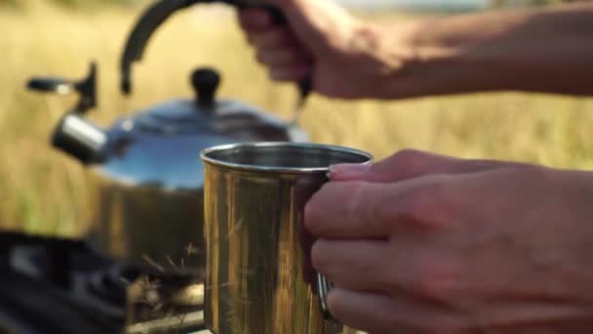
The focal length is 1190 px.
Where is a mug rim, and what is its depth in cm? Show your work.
Location: (278, 144)
Endpoints: (200, 157), (374, 157)
Size in pixels = 374 - 200 = 174 px
Physical size ≈ 8.2 cm
Distance from the camera = focal length * physical size / size in pixels = 1190 * 8.2 / 174 = 56.1 cm
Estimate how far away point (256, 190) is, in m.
0.54
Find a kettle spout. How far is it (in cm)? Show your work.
Location: (80, 139)
Endpoints: (58, 125), (104, 153)
Size in pixels = sqrt((104 - 58)^2 + (153 - 125)^2) = 54 px
Physical size ≈ 4.6 cm
Distance from the camera = focal length * physical size / size in pixels = 1190 * 4.6 / 54 = 101.4 cm
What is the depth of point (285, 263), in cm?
54.8
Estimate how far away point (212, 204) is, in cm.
55.8
